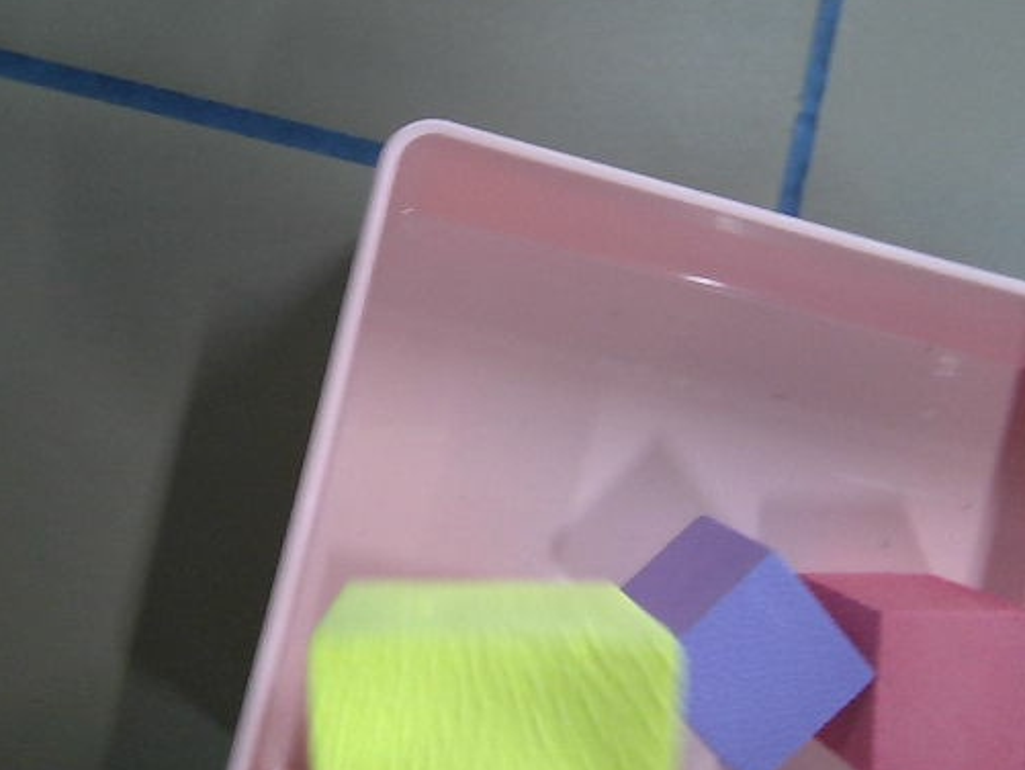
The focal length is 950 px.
(1) Does the purple block at x=772, y=662 fit in 0.024 meters of space side to side?
Solution: No.
(2) Report the depth value at the red block at x=944, y=713.
Solution: From the viewpoint of this photo, the red block at x=944, y=713 is 0.343 meters away.
